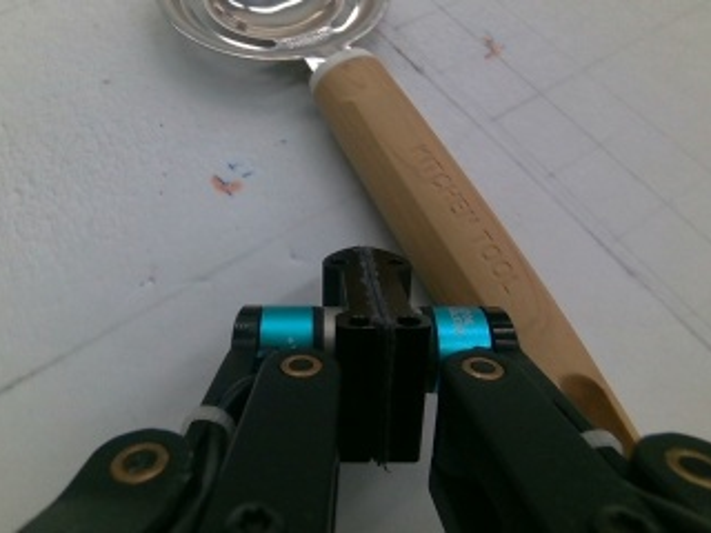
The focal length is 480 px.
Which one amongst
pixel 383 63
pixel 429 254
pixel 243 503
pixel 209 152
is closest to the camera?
pixel 243 503

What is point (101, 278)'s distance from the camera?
11.3 centimetres

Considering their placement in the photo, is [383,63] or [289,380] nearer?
[289,380]

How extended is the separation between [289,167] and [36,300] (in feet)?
0.235

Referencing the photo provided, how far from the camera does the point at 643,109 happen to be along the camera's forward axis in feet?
0.502

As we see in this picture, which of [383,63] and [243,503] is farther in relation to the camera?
[383,63]

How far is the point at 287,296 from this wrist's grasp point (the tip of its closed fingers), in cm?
1.7

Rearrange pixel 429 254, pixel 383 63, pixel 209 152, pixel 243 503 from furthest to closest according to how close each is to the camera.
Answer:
pixel 383 63 → pixel 209 152 → pixel 429 254 → pixel 243 503

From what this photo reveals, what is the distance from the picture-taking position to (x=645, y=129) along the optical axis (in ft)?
0.490

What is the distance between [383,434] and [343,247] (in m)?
0.057

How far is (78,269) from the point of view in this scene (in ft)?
0.371

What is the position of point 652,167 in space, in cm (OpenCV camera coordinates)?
(8.4, -2.8, 14.3)

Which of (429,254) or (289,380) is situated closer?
(289,380)

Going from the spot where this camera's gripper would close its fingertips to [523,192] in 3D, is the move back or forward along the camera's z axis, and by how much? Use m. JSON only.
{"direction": "forward", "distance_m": 0.021}

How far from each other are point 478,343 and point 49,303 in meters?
0.097

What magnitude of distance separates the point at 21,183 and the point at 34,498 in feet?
0.264

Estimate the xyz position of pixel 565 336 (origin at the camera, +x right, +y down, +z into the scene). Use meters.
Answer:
(0.042, 0.014, 0.100)

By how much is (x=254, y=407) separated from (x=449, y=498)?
32mm

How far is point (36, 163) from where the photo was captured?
12.6 centimetres

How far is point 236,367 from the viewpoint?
0.247 feet

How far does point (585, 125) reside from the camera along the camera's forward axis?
0.148 m

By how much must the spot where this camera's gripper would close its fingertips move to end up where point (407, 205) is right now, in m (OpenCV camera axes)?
(0.012, -0.022, 0.004)

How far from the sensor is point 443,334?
7.9 cm

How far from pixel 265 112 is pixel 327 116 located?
0.021m

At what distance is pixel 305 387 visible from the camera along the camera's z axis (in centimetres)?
6.4

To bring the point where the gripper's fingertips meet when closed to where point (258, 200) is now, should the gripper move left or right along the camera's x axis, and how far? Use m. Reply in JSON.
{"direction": "left", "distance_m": 0.026}

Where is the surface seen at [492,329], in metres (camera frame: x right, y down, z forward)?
(0.022, 0.010, 0.081)
